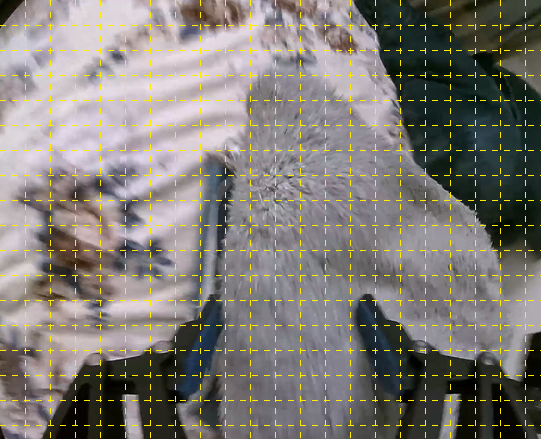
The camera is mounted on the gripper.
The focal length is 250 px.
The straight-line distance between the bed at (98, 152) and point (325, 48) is 47.1 centimeters.
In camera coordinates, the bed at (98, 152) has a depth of 24.6 centimeters.
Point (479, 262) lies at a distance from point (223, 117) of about 33.8 centimeters.
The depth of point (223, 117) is 31.6 centimeters.
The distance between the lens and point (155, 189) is 26.8 centimeters.
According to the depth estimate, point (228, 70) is 33.5 centimeters from the camera.
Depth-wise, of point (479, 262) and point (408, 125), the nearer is point (479, 262).
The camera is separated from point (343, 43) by 46.3 centimeters.
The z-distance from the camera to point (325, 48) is 43.2 centimeters.
